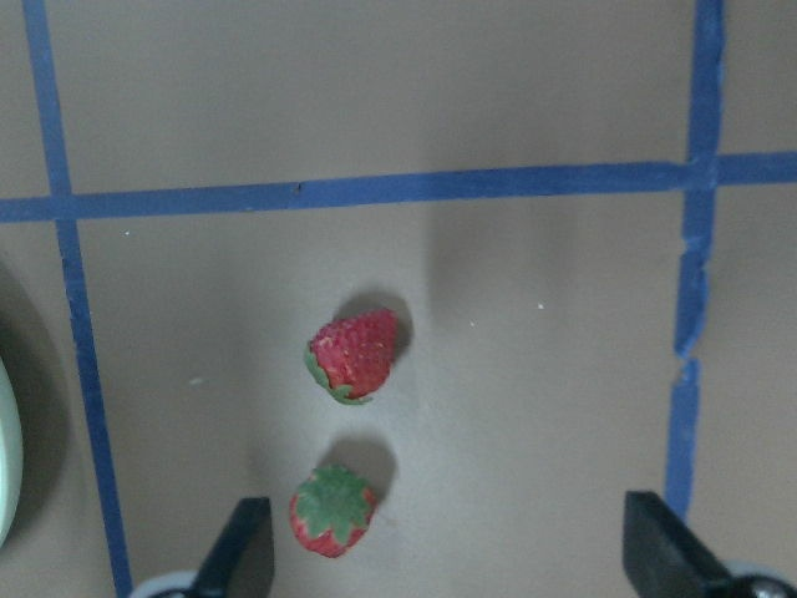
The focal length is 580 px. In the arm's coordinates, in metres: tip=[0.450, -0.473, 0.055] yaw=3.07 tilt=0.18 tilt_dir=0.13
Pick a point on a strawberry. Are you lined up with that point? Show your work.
Strawberry: at (350, 354)
Where the gripper would land: (462, 429)
Gap right in the picture: about -0.035 m
Gap up in the picture: about 0.035 m
Picture right, in the arm's axes = (cos(yaw), sin(yaw)) = (cos(3.07), sin(3.07)) = (-0.997, 0.072)
Picture up, in the arm's axes = (-sin(yaw), cos(yaw)) = (-0.072, -0.997)
Move = gap right * picture right + gap up * picture up = -0.035 * (-0.997, 0.072) + 0.035 * (-0.072, -0.997) = (0.032, -0.037) m
Target = tip + move = (0.450, -0.473) + (0.032, -0.037) = (0.482, -0.510) m
Distance to move = sqrt(0.032^2 + (-0.037)^2) = 0.049 m
Lined up (within 0.02 m)? 0.049 >= 0.02, so no
